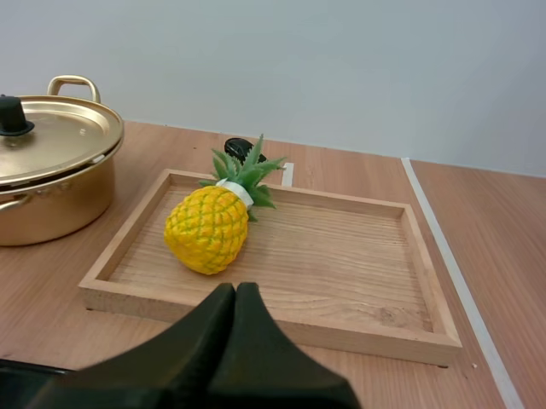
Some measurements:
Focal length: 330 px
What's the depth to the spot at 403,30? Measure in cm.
Approx. 38.4 cm
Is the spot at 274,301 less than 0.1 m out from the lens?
No
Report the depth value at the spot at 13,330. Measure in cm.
Approx. 22.1 cm
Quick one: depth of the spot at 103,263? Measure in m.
Approx. 0.242 m
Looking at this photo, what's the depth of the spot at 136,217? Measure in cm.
Approx. 28.7 cm
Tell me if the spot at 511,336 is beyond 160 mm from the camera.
Yes
